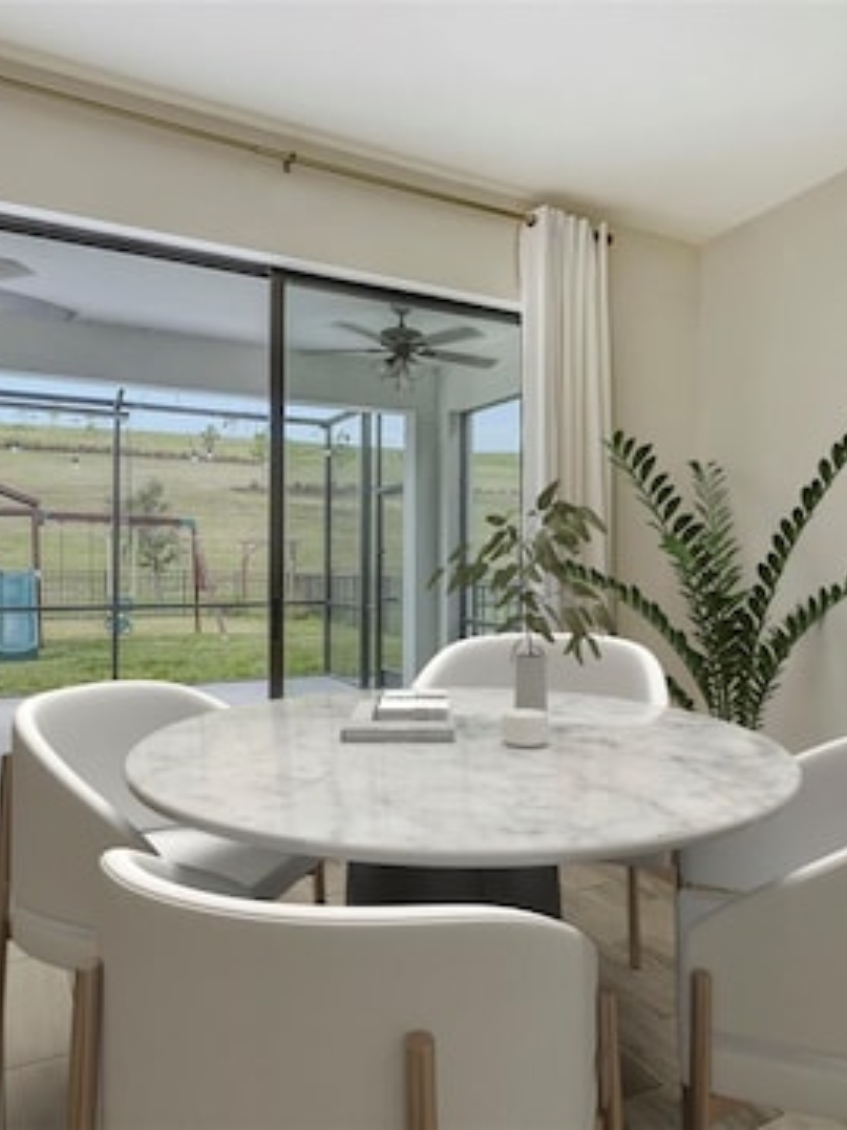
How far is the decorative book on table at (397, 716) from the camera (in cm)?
169.9
